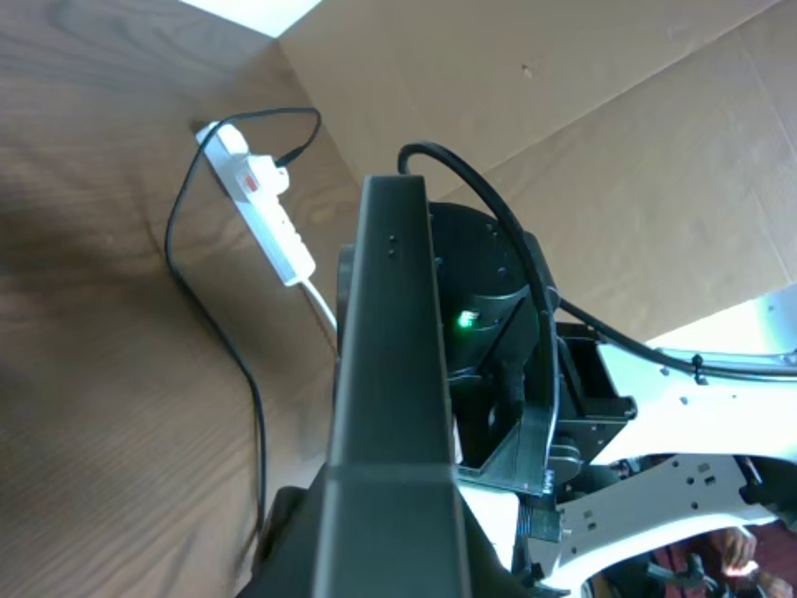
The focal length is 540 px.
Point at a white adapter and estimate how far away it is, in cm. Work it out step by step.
Pixel: (253, 180)
Edges: (222, 125), (312, 271)
Apparent span = √((312 - 222)² + (271 - 125)²) = 172 px
Real span ≈ 19.6 cm
Distance = focal length × real span / apparent span = 540 × 19.6 / 172 = 61.5 cm
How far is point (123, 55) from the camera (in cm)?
55.9
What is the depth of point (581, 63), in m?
0.871
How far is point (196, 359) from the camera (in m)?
0.461
